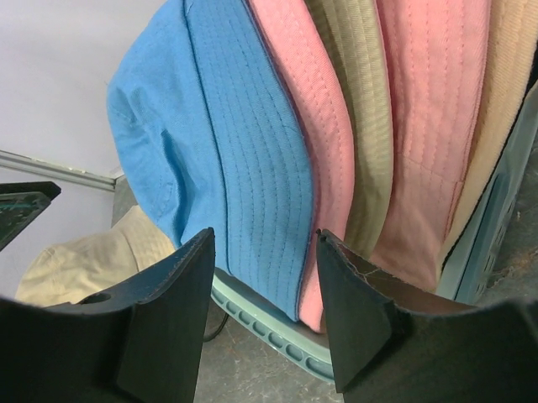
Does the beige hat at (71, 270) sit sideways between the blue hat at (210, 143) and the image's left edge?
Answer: Yes
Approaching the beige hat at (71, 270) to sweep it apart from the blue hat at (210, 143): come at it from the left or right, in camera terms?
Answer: Right
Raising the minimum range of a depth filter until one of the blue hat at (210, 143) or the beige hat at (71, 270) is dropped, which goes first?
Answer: The blue hat
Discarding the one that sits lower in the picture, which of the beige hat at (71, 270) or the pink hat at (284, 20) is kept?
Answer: The pink hat
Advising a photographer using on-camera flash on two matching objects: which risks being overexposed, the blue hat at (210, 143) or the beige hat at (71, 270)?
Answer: The blue hat
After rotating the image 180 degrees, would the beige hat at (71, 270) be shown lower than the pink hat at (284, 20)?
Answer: No
